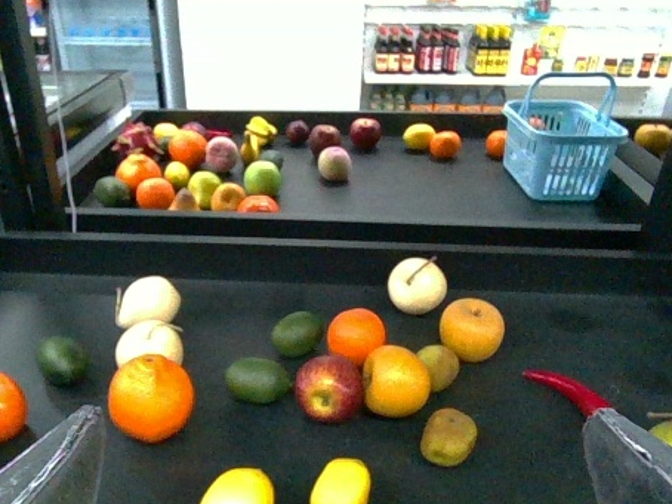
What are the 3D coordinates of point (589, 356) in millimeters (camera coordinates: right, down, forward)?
(355, 147, 842)

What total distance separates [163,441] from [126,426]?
0.051m

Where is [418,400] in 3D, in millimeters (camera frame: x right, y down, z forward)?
(96, 175, 689)

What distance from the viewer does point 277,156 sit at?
154.7 cm

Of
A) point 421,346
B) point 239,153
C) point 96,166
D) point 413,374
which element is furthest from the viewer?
point 239,153

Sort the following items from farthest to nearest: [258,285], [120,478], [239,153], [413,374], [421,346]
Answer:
1. [239,153]
2. [258,285]
3. [421,346]
4. [413,374]
5. [120,478]

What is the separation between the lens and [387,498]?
60.0cm

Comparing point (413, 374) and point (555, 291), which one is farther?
point (555, 291)

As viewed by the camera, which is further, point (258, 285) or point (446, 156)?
point (446, 156)

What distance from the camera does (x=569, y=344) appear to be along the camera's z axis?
865mm

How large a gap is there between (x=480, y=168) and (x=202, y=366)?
3.483 ft

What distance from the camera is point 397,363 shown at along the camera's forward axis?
697 mm

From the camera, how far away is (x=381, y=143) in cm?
178.4

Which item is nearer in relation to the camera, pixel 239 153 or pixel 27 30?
pixel 27 30

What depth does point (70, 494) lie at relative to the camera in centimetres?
8.1

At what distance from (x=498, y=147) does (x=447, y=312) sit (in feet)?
3.156

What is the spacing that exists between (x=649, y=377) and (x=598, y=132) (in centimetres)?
81.8

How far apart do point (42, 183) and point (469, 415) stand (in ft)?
2.550

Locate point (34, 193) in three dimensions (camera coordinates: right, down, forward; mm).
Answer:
(-516, -101, 981)

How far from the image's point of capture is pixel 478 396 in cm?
75.2

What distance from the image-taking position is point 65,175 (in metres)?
1.258

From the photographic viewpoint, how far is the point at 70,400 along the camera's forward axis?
70.5cm

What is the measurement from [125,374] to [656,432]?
576 millimetres
